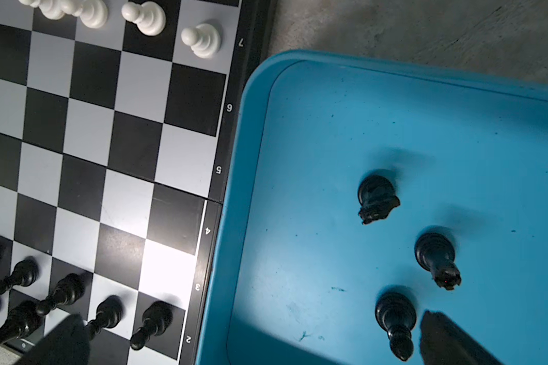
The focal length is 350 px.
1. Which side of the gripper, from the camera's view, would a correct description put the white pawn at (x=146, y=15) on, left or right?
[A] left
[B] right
[A]
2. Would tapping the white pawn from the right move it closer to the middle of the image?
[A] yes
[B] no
[B]
